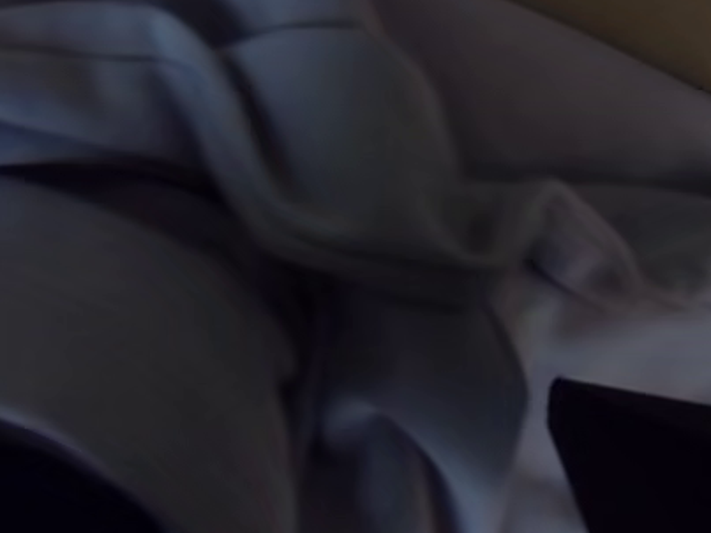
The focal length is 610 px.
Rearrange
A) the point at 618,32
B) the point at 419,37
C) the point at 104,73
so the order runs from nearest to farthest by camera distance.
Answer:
the point at 104,73
the point at 419,37
the point at 618,32

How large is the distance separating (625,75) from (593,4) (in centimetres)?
4.7

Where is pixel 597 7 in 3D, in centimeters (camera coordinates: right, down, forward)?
(8.1, -8.7, 18.0)

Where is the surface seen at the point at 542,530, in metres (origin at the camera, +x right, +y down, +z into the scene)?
(0.050, 0.073, 0.150)

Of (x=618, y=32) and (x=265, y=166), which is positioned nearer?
(x=265, y=166)

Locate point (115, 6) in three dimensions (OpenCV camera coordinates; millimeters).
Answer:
(-40, -43, 89)

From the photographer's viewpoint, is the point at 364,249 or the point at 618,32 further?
the point at 618,32

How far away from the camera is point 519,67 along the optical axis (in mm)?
139

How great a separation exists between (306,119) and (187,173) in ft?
0.069

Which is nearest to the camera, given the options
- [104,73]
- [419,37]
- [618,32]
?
[104,73]

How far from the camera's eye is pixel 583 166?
0.149 meters

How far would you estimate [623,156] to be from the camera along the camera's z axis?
15.2 cm

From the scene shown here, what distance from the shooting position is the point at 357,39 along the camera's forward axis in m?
0.094

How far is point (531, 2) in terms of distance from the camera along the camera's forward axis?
16.7cm

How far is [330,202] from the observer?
0.319ft

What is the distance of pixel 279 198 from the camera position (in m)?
0.095

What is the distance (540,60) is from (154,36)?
0.094 metres

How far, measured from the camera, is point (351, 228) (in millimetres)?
98

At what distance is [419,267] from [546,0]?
0.384 feet

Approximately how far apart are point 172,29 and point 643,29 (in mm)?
174

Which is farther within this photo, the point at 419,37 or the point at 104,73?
the point at 419,37

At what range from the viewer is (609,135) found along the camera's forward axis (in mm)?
150

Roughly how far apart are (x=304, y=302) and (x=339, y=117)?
0.031 metres
